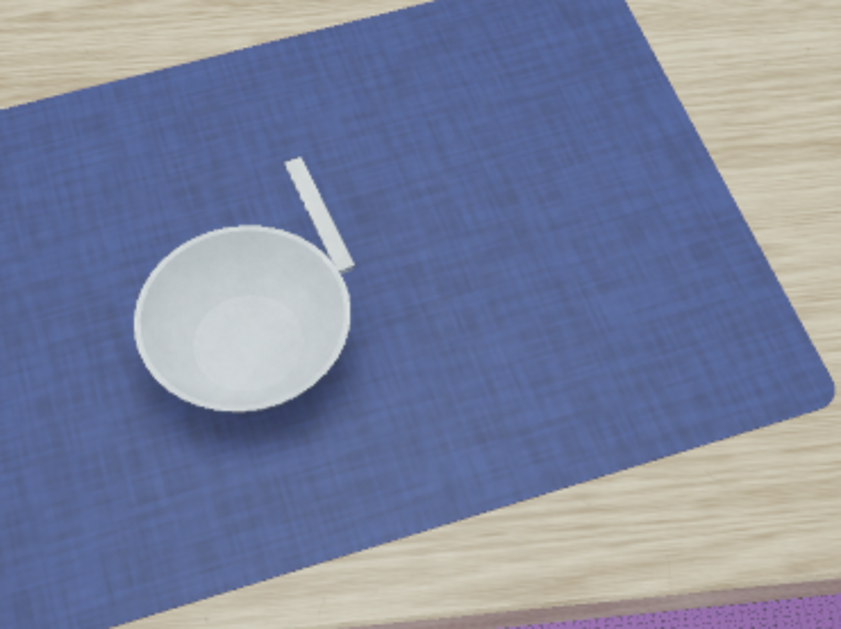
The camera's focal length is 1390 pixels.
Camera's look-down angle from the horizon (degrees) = 59
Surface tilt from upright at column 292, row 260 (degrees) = 32
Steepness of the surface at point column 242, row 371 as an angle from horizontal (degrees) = 0
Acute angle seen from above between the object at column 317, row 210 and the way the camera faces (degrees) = 24
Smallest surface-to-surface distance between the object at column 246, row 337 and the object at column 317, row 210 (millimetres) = 22
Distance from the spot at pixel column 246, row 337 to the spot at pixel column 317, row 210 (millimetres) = 89
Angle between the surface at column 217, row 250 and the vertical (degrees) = 30
